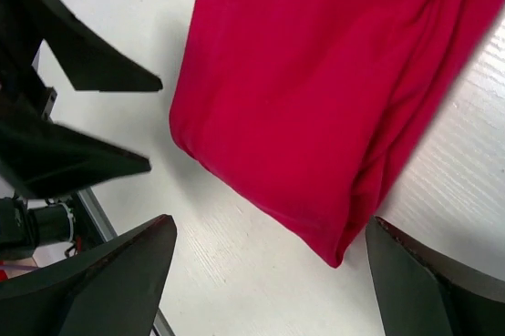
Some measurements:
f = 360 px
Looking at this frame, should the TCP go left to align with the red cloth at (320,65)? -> No.
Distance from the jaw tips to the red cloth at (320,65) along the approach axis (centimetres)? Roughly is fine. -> 11 cm.
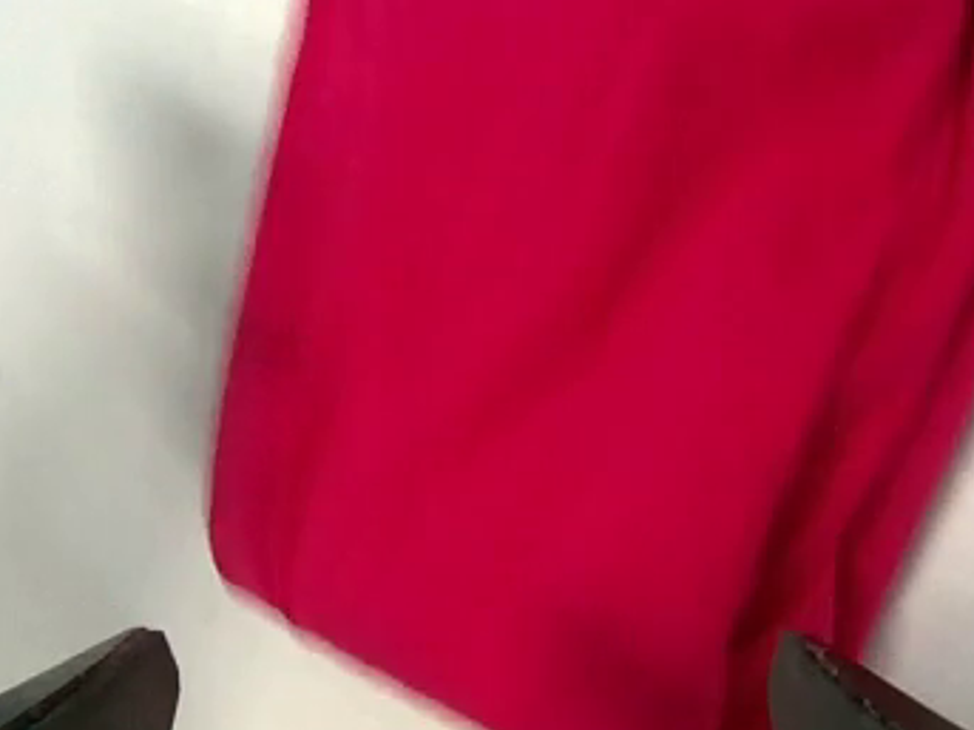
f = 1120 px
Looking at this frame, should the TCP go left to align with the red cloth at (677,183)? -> No.
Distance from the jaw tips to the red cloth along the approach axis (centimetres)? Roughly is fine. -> 13 cm.
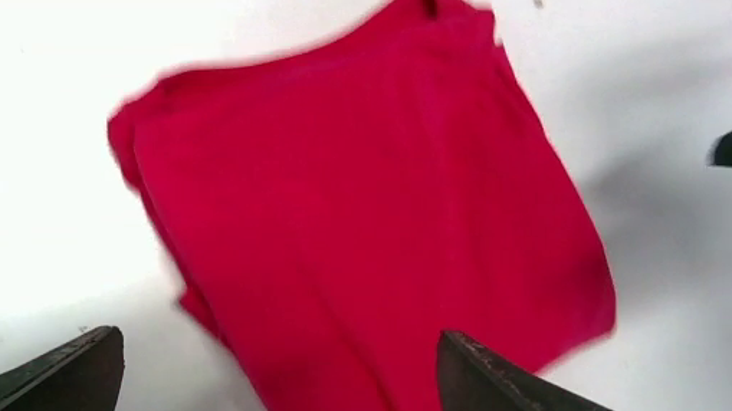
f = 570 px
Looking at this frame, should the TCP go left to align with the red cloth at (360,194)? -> No.
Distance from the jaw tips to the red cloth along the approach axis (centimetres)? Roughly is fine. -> 13 cm.
